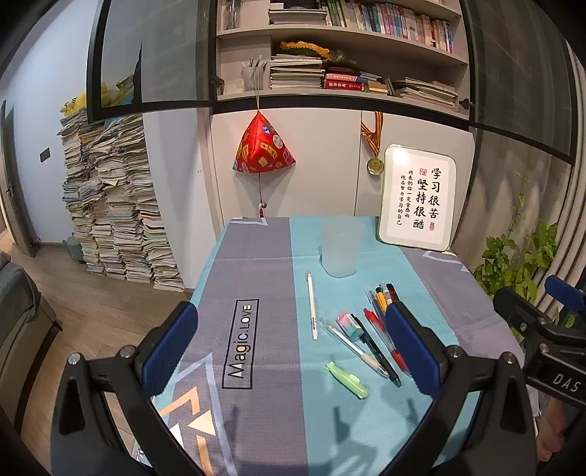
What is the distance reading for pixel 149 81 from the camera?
1.073 ft

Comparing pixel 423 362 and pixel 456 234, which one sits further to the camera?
pixel 456 234

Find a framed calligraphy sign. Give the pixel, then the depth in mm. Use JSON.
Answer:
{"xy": [418, 198], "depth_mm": 474}

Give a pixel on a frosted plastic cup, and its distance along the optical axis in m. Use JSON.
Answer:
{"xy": [341, 246], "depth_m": 0.380}

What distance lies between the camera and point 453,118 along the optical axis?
0.64 metres

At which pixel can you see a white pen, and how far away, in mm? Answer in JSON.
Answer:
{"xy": [311, 306], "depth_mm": 353}

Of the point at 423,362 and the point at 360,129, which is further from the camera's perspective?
the point at 360,129

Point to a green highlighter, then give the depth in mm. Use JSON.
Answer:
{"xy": [347, 380], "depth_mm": 231}

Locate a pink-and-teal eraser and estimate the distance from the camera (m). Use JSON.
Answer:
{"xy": [349, 326], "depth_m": 0.303}

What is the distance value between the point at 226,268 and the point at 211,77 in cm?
65.0

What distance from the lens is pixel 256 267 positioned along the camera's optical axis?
1.457ft

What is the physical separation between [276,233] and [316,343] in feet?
1.04

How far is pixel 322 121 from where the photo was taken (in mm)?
674

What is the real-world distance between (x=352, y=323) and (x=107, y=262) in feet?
4.85

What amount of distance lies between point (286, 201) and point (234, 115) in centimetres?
36.9

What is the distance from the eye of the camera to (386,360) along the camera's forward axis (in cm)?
25.3

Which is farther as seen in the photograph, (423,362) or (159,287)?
(159,287)

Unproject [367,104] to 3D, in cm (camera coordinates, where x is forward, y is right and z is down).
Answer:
(65.1, 25.4, -46.6)

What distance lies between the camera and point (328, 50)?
0.61 m

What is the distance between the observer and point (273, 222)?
608 millimetres

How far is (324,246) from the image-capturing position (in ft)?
1.35

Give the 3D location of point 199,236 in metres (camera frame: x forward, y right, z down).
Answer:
(0.841, -0.379, -0.010)

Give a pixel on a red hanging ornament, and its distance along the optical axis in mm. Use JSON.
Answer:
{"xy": [262, 148], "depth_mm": 595}
